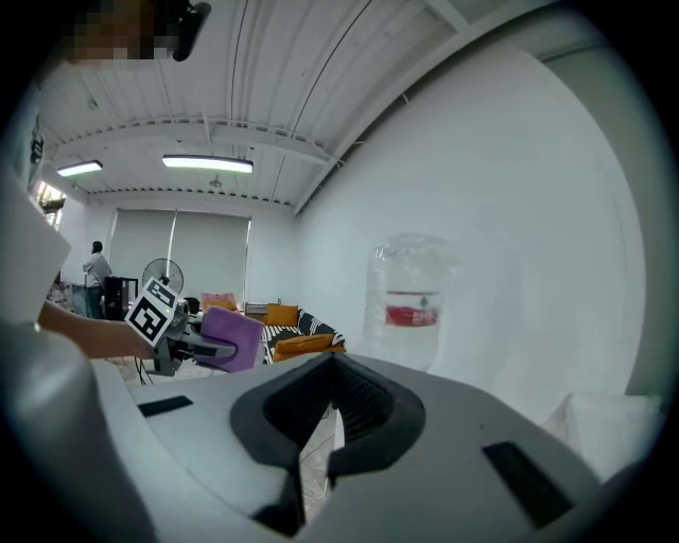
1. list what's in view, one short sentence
A big clear water jug with a red label, a purple item in a second gripper, a standing fan, a patterned sofa with orange cushions, ceiling lights and two people.
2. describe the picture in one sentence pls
A wide-angle gripper view of a white-walled room, with someone on the left using another gripper that has a marker tag on it, and furniture in the background.
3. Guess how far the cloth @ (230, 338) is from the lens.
25 cm
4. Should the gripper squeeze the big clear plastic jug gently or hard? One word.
Gently
